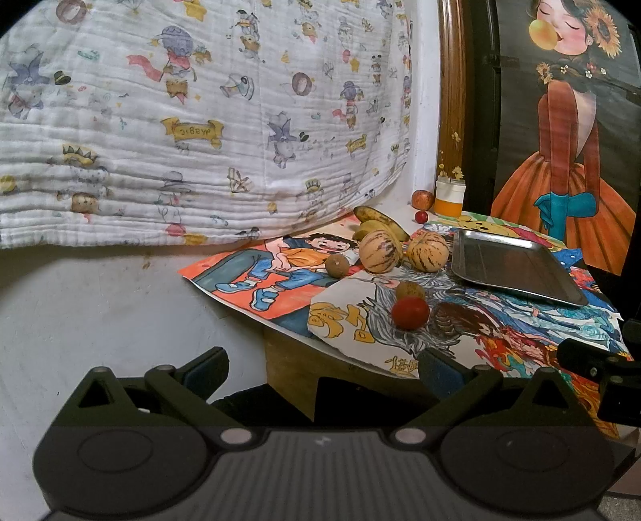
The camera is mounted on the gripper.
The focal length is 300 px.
the spot at pixel <79, 223> depth value:
8 inches
distance from the spot at pixel <203, 391> to the spot at pixel <115, 368>:
10 inches
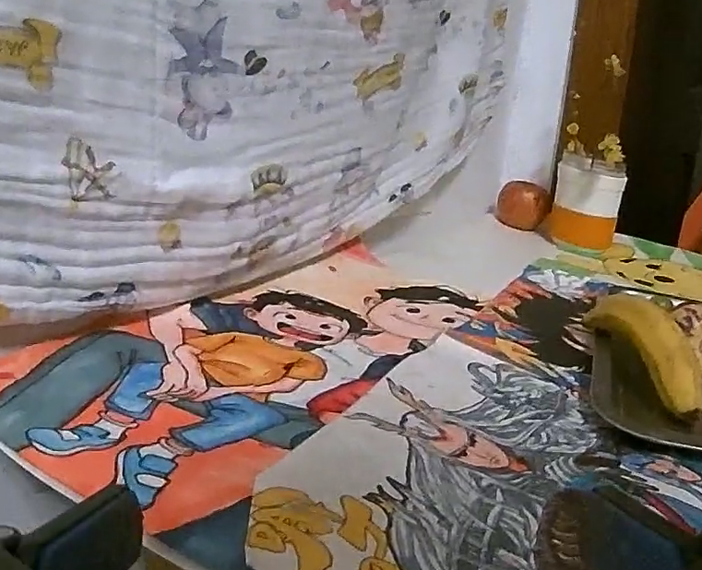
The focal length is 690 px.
the spot at pixel <36, 195> depth value:
11 inches
distance from the spot at pixel <243, 290> to the spot at pixel <241, 224>:
3 inches
